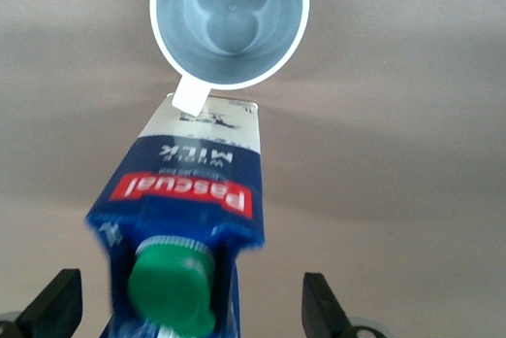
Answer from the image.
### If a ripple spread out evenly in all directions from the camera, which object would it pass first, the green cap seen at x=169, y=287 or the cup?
The green cap

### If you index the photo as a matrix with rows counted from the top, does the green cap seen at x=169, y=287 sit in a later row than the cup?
Yes

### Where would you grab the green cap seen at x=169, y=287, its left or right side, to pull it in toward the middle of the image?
Right

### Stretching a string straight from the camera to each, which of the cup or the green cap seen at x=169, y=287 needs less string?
The green cap

